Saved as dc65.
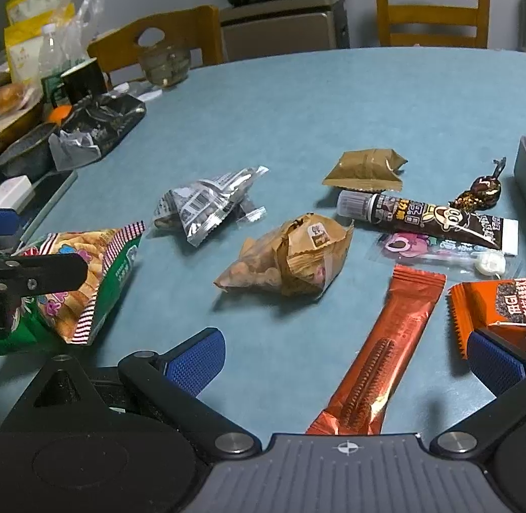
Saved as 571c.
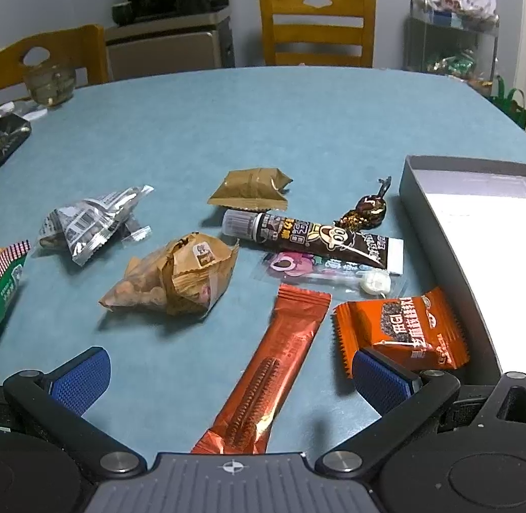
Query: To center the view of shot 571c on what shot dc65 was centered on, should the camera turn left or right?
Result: left
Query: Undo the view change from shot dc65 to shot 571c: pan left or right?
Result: left
